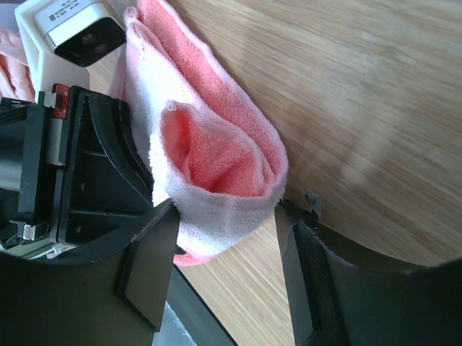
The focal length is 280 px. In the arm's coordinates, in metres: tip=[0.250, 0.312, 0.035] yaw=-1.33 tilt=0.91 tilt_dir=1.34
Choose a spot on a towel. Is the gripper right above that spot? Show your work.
Towel: at (215, 155)
Spot straight below the gripper: (226, 206)
Offset right in the image ~ -0.005 m
Offset up in the image ~ 0.028 m
Image right, in the arm's axes = (cos(yaw), sin(yaw)) = (cos(-1.33), sin(-1.33)) = (0.238, -0.971)
Image up, in the arm's axes = (-sin(yaw), cos(yaw)) = (0.971, 0.238)
Move = offset right * image right + offset up * image up = -0.005 * (0.238, -0.971) + 0.028 * (0.971, 0.238) = (0.026, 0.012) m
Goal = tip + move = (0.250, 0.312) + (0.026, 0.012) = (0.276, 0.324) m
Length of the move = sqrt(0.026**2 + 0.012**2) = 0.029 m
Lined up (within 0.02 m)? 0.029 >= 0.02, so no
